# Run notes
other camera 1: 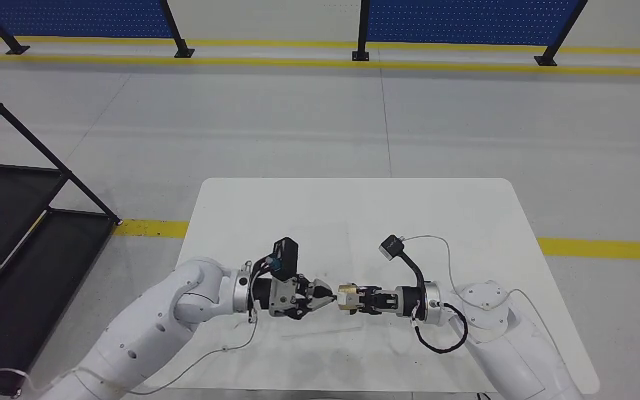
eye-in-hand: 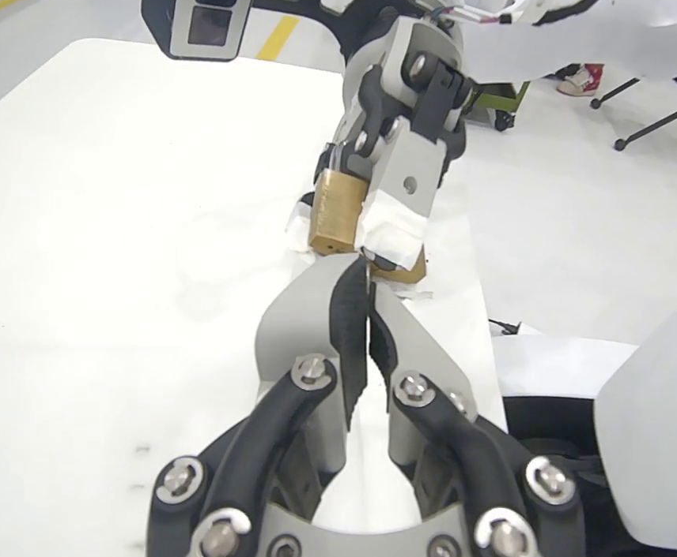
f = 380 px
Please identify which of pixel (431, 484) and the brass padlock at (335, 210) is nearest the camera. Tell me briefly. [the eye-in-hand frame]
Pixel (431, 484), it seems.

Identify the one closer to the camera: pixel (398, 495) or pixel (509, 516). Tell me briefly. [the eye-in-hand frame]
Should be pixel (509, 516).

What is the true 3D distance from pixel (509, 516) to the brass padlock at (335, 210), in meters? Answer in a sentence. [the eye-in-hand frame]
I'd say 0.102 m.

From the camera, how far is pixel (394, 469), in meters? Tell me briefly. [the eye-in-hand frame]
0.259 m, roughly.

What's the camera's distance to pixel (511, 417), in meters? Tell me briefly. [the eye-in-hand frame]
Approximately 0.595 m.

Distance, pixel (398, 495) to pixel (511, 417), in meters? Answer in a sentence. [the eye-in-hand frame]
It comes to 0.434 m.

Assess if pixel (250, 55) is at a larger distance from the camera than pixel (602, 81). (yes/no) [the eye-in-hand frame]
No

